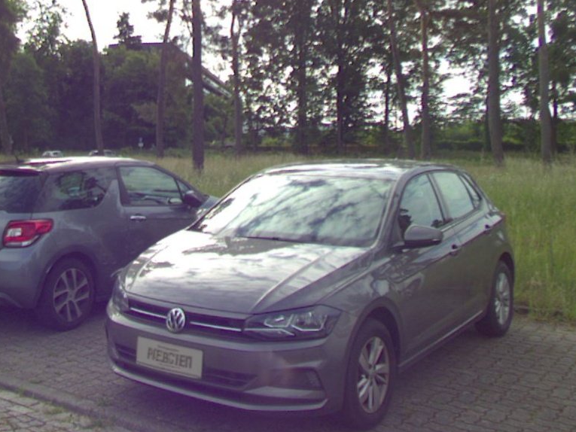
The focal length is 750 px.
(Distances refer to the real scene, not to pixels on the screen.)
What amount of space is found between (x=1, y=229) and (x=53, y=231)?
46 centimetres

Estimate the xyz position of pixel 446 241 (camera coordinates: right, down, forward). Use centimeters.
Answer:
(93, 13, 503)

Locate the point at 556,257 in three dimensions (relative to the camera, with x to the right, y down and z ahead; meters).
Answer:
(2.46, 0.34, 8.00)

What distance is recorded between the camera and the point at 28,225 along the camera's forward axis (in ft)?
19.8

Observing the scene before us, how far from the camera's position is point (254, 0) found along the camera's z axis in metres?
56.6

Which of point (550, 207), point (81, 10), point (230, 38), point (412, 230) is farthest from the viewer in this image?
point (230, 38)

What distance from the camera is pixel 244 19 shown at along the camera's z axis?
56215 millimetres

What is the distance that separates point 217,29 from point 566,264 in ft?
181

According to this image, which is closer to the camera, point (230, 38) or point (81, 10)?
point (81, 10)

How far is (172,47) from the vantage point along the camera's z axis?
60739mm

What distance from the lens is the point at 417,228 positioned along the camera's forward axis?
16.5 ft

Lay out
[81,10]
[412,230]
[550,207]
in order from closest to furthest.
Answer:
[412,230] < [550,207] < [81,10]

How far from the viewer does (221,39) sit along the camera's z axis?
60.9m

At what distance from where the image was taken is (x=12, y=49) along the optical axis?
19.2 meters

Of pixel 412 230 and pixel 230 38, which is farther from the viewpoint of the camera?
pixel 230 38

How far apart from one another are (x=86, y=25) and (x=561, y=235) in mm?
41542

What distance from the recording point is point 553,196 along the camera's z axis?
44.4ft

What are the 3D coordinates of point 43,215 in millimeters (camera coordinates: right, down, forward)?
(-2060, 21, 6154)

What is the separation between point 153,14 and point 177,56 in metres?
4.35

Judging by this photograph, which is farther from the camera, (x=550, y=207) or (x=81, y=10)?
(x=81, y=10)

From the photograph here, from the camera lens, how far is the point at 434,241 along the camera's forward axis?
16.5ft

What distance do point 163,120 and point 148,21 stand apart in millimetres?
8852

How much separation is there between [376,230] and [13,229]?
320cm
